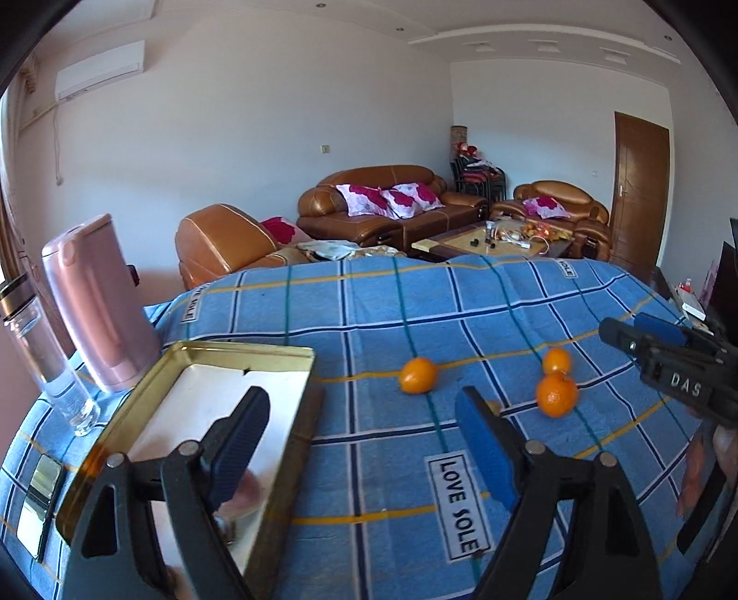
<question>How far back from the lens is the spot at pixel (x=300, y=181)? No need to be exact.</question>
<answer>The spot at pixel (x=300, y=181) sits 2.5 metres from the camera.</answer>
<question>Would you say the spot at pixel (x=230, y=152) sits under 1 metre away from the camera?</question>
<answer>No</answer>
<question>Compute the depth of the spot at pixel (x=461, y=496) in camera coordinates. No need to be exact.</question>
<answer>From where the picture was taken, the spot at pixel (x=461, y=496) is about 0.2 metres away.</answer>
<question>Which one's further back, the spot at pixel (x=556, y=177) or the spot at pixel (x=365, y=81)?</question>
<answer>For the spot at pixel (x=556, y=177) versus the spot at pixel (x=365, y=81), the deeper object is the spot at pixel (x=556, y=177).</answer>
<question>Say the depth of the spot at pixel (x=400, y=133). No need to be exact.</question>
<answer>In camera coordinates, the spot at pixel (x=400, y=133) has a depth of 3.0 metres.</answer>
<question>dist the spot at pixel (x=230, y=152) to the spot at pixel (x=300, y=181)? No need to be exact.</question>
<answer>Going straight from the spot at pixel (x=230, y=152) to the spot at pixel (x=300, y=181) covers 0.8 metres.</answer>
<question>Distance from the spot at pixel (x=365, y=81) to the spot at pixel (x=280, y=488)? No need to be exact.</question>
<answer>The direct distance between the spot at pixel (x=280, y=488) and the spot at pixel (x=365, y=81) works out to 3.6 metres.</answer>
